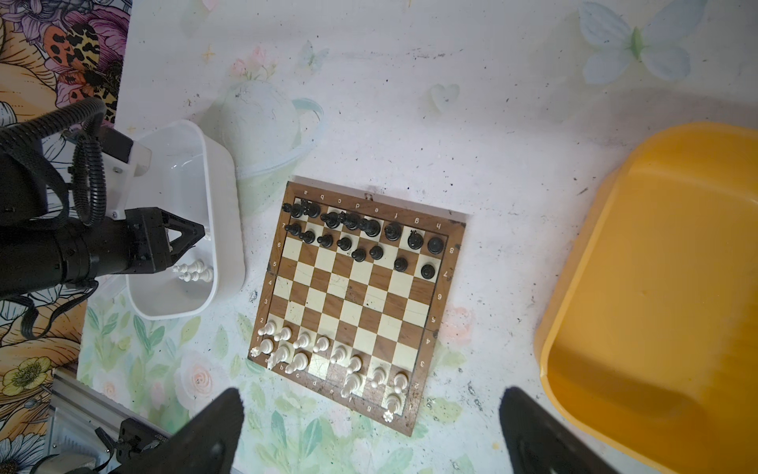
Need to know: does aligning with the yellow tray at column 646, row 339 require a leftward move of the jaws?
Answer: No
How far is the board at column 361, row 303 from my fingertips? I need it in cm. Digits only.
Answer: 23.4
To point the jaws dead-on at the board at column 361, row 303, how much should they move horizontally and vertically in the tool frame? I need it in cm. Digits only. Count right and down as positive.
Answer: (-0.9, +11.5)
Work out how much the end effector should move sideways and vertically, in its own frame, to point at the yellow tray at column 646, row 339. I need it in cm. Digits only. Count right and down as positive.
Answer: (+26.8, +10.0)
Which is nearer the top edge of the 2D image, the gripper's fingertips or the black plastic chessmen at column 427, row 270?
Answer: The black plastic chessmen at column 427, row 270
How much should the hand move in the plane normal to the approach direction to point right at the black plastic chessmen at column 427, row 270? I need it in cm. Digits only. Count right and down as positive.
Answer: (+6.7, +6.9)
